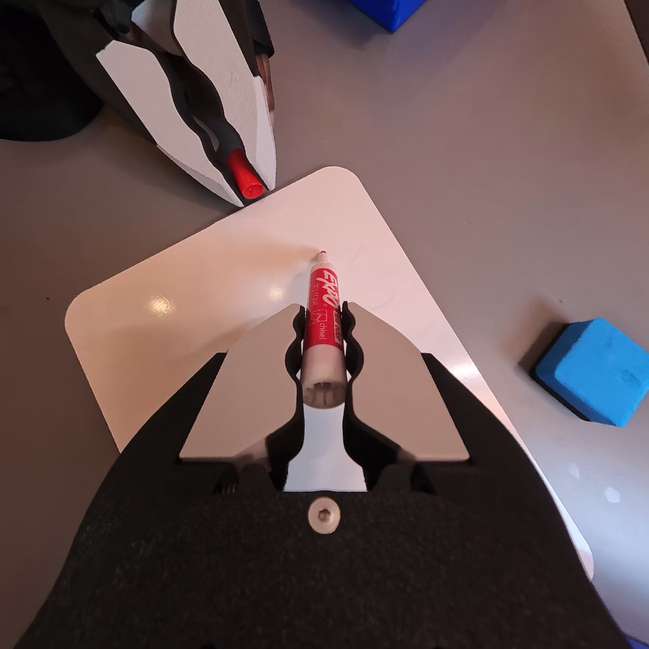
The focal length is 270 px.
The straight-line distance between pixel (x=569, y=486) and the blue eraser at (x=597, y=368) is 3.1 in.
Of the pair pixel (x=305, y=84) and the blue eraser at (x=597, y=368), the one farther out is pixel (x=305, y=84).
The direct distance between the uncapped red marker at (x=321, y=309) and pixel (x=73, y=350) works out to 7.2 in.
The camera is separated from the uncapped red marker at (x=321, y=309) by 5.0 in.
